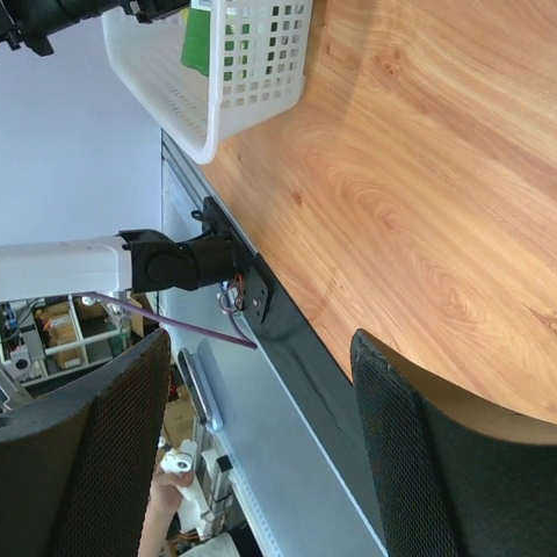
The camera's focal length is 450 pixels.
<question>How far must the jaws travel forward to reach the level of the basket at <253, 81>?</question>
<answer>Estimated 26.2cm.</answer>
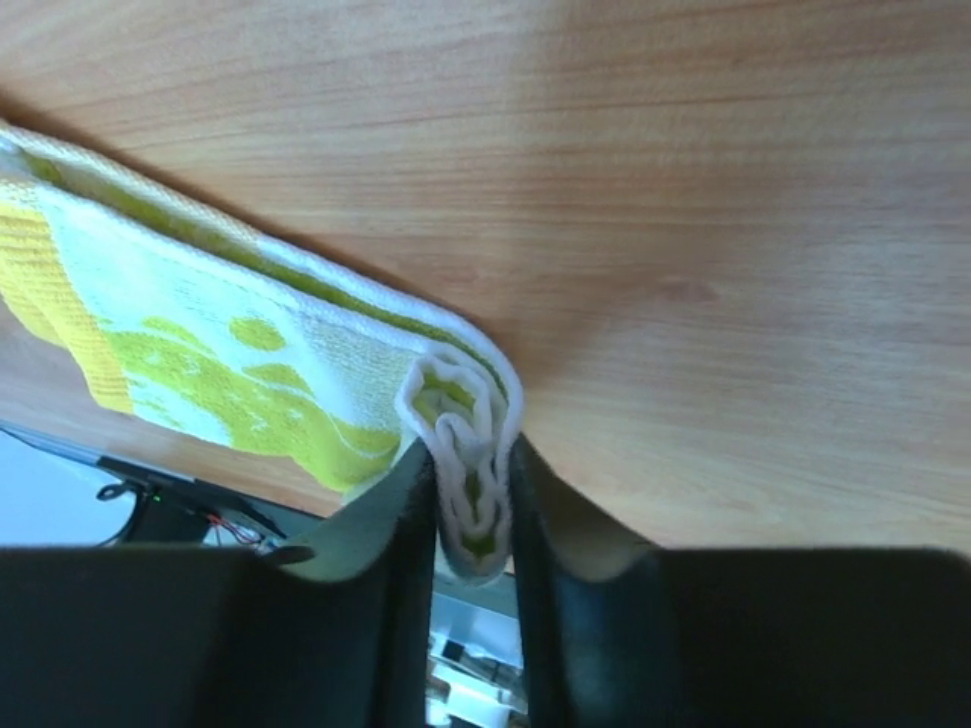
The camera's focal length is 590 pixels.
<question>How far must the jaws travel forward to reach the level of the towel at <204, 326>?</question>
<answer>Estimated 3.0cm.</answer>
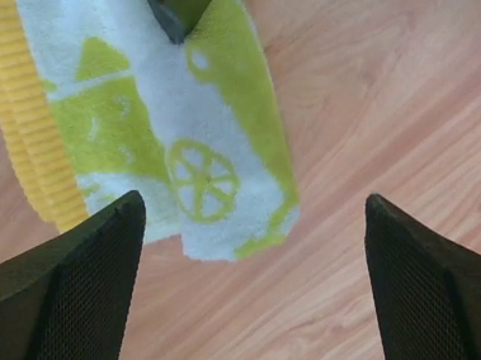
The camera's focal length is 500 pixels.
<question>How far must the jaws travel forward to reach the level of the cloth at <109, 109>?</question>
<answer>Estimated 5.6cm.</answer>
